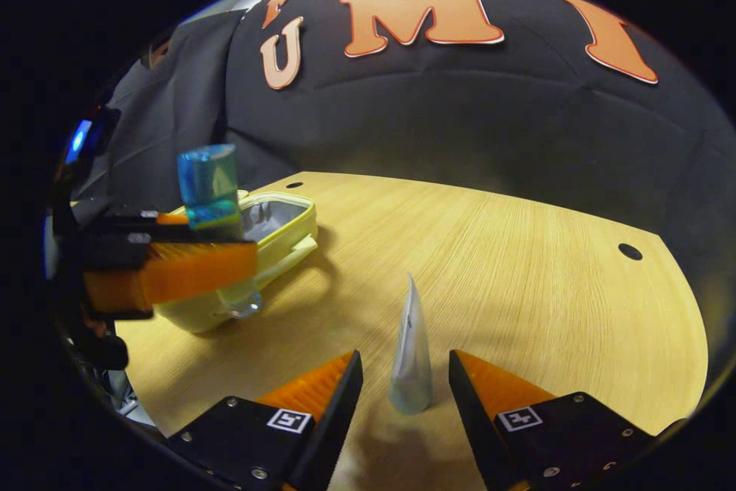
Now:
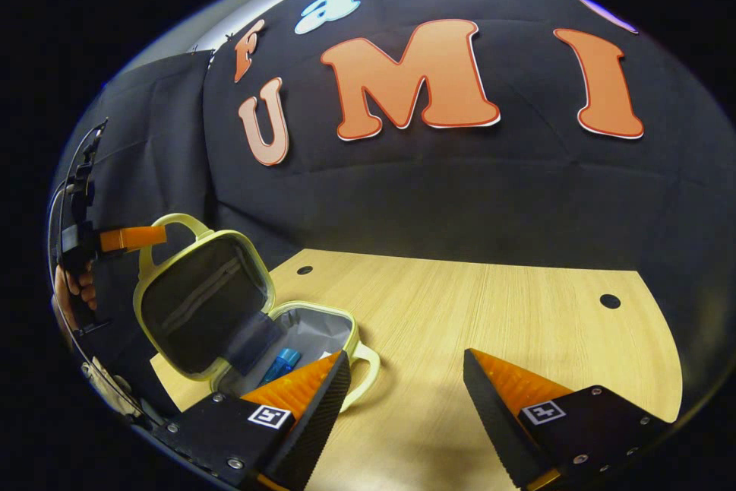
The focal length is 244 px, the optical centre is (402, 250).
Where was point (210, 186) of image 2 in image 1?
[221, 113]
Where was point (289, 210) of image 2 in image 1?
[291, 131]
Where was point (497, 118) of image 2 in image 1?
[501, 38]
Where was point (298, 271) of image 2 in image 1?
[288, 186]
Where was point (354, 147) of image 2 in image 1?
[359, 63]
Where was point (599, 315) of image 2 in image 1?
[617, 262]
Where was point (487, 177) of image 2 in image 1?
[490, 90]
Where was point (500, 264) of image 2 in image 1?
[504, 195]
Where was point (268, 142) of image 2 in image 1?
[281, 68]
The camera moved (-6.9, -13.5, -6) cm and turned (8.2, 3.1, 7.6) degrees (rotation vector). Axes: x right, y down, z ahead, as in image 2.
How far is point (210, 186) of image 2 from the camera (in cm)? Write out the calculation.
In image 1: (221, 113)
Lens distortion: too large to triangulate
Depth ~ 76.2 cm
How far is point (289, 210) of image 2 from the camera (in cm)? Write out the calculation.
In image 1: (291, 131)
Lens distortion: too large to triangulate
Depth ~ 72.0 cm
